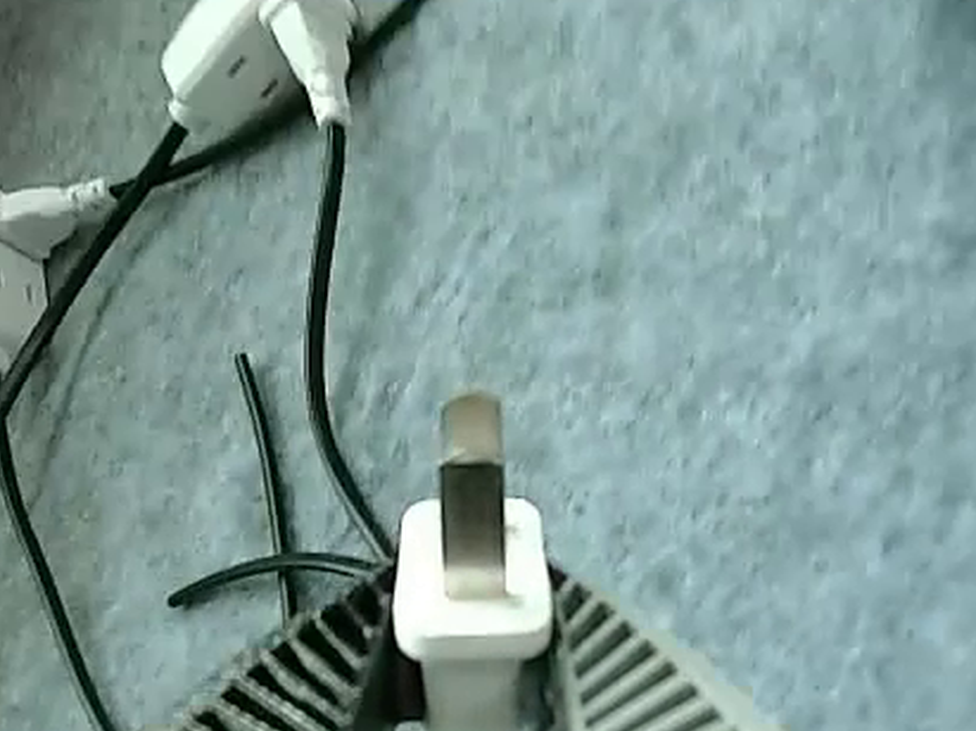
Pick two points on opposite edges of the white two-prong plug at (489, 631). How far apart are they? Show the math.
Real size ≈ 1.6 cm
Edges: (395, 631), (549, 631)
Size in pixels = 549 - 395 = 154 px
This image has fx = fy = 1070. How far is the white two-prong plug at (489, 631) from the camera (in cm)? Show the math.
Distance = focal length * real size / size in pixels = 1070 * 1.6 / 154 = 11.1 cm
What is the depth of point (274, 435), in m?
0.267
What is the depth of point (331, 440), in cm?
25.1
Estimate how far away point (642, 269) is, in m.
0.225
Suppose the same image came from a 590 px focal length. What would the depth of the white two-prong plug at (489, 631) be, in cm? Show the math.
Distance = focal length * real size / size in pixels = 590 * 1.6 / 154 = 6.1 cm
